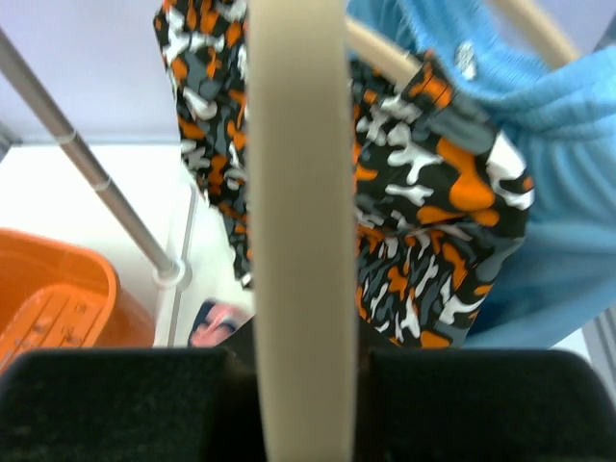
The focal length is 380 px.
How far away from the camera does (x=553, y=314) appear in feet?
0.927

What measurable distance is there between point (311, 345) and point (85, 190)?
0.847 metres

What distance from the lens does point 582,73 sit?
200mm

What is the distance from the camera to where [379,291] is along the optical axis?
444mm

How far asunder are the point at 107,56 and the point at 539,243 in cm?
72.2

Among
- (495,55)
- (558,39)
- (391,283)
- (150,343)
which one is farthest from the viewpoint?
(150,343)

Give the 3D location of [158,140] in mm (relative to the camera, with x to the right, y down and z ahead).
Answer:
(-330, -204, 806)

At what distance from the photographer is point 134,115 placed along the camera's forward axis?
0.768m

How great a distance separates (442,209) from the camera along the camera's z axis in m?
0.265

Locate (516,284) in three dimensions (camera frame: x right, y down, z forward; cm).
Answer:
(16.0, 3.8, 29.2)

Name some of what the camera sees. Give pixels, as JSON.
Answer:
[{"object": "hanger", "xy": [296, 192]}]

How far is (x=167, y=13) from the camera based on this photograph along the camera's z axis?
38.9 cm

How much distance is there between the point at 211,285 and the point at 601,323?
0.592m

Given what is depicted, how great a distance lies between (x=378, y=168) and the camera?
28.4cm

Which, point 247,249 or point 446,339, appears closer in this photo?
point 446,339

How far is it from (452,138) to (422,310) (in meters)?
0.158

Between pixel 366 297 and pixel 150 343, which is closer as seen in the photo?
pixel 366 297

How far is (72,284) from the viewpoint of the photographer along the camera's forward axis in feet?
1.951
